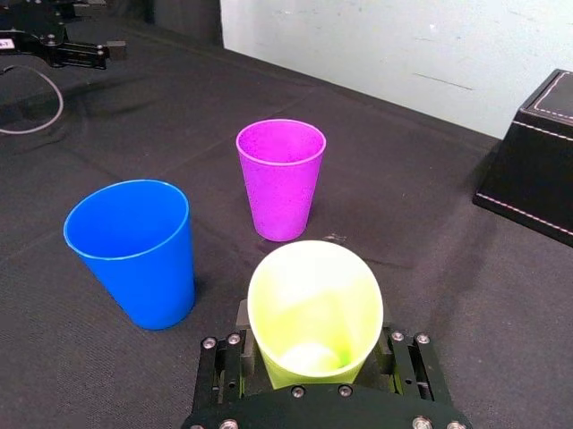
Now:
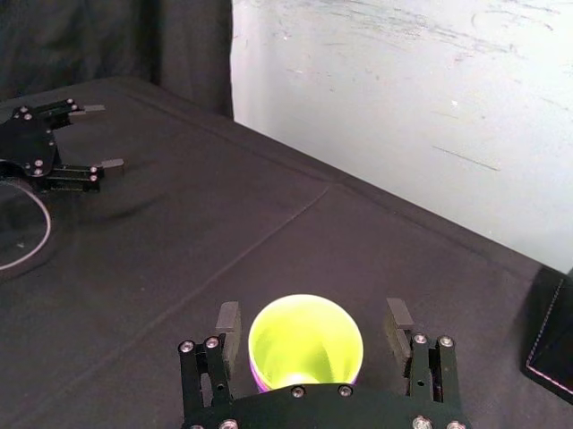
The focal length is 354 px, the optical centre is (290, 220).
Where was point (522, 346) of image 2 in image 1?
[478, 188]
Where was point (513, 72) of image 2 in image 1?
out of view
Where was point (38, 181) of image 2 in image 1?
[51, 54]
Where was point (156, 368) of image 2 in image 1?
hidden
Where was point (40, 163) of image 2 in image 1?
[53, 36]
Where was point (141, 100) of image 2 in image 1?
[136, 34]
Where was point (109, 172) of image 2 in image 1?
[114, 51]
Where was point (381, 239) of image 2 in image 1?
[359, 123]
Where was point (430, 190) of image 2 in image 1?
hidden
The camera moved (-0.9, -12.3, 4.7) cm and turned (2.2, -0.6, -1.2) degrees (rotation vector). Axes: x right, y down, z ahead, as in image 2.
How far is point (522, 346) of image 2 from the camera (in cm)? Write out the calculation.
Same point in image 1: (478, 188)
Lens distortion: small
With the camera's turn undone = (478, 188) rotated by (-2.2, 0.6, 1.2) degrees = (483, 206)
Shift in y = 206 - 346 = -140 px
Pixels from centre = 206 - 220 = -14 px
Depth = (focal length * move down - pixels from centre * move ahead) / shift = (354 * (-12.3) - (-14) * 4.7) / (-140) = (-4354.2 - (-65.8)) / (-140) = -4288.4 / (-140) = 30.6 cm
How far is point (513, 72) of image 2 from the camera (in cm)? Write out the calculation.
Same point in image 1: out of view, so can't triangulate
Depth ≈ 52.6 cm
